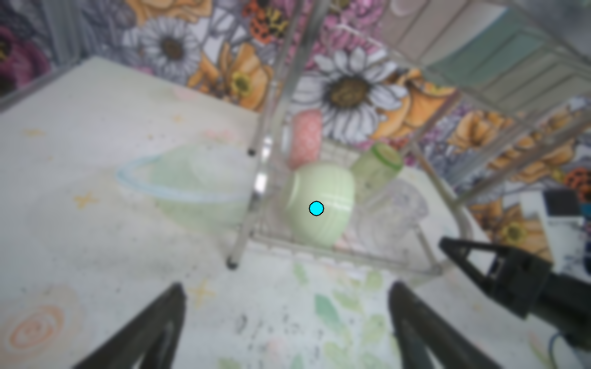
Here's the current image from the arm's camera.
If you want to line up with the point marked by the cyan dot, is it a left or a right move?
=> right
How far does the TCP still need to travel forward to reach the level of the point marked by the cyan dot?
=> 13.4 cm
